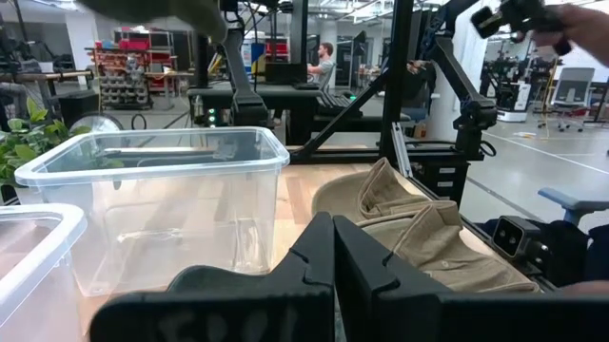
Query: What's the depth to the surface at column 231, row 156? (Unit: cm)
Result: The camera is separated from the surface at column 231, row 156 by 45.5 centimeters.
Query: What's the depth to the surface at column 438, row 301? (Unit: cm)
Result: The camera is separated from the surface at column 438, row 301 by 3.9 centimeters.
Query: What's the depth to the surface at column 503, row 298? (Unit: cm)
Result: The camera is separated from the surface at column 503, row 298 by 3.6 centimeters.
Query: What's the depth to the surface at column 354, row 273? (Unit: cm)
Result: The camera is separated from the surface at column 354, row 273 by 7.3 centimeters.
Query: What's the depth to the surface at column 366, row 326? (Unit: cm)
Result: The camera is separated from the surface at column 366, row 326 by 6.6 centimeters.
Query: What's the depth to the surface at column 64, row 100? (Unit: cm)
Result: The camera is separated from the surface at column 64, row 100 by 312.1 centimeters.
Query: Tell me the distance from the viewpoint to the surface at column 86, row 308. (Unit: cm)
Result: The depth of the surface at column 86, row 308 is 30.2 centimeters.
